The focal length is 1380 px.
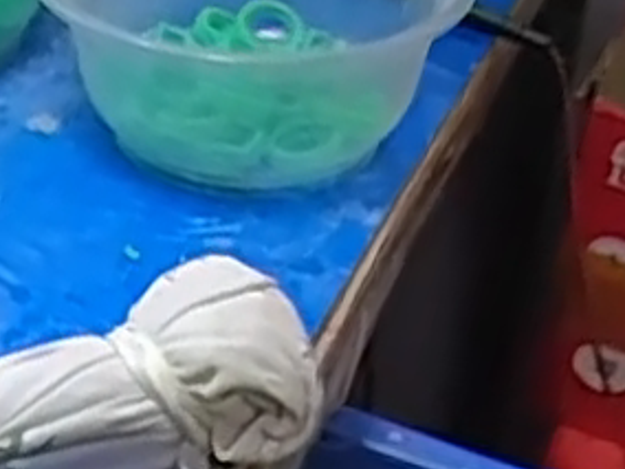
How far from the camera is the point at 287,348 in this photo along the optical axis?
316 millimetres

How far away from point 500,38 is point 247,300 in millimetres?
251

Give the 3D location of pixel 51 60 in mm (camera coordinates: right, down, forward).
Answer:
(-93, -62, 485)

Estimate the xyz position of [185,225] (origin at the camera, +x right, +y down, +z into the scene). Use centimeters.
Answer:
(-3.8, -0.3, 41.5)

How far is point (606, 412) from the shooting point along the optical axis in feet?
2.486

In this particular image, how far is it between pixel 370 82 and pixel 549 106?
0.181 meters

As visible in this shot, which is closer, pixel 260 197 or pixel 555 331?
pixel 260 197

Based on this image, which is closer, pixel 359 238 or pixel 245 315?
pixel 245 315

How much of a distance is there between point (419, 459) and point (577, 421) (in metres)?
0.364

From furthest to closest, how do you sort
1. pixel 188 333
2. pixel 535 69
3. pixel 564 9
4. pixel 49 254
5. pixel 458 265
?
pixel 564 9 > pixel 458 265 > pixel 535 69 > pixel 49 254 > pixel 188 333

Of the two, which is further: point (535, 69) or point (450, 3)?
point (535, 69)

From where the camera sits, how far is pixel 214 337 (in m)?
0.304

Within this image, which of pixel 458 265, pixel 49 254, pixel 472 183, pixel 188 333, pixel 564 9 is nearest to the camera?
pixel 188 333

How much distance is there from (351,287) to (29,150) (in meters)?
0.120

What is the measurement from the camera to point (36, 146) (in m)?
0.446

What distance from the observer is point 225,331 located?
1.005 ft

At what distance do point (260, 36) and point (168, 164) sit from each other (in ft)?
0.258

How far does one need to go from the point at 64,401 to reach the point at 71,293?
3.72 inches

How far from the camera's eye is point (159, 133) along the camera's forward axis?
41.7 centimetres

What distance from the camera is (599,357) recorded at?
0.739 meters

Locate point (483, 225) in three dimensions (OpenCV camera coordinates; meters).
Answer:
(0.082, -0.004, 0.677)

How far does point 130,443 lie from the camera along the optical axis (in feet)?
0.981

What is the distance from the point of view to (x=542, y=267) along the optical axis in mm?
708
